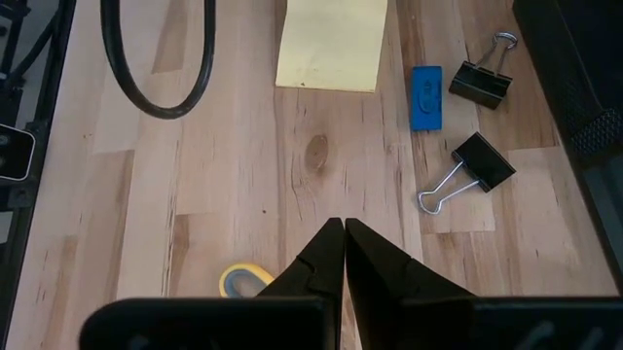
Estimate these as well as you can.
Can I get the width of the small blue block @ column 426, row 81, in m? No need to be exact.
About 0.02 m
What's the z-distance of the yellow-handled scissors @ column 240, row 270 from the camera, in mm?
About 207 mm
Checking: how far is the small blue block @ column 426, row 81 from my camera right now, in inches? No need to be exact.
About 8 in
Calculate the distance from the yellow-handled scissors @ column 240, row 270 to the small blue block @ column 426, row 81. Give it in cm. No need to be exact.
About 18 cm
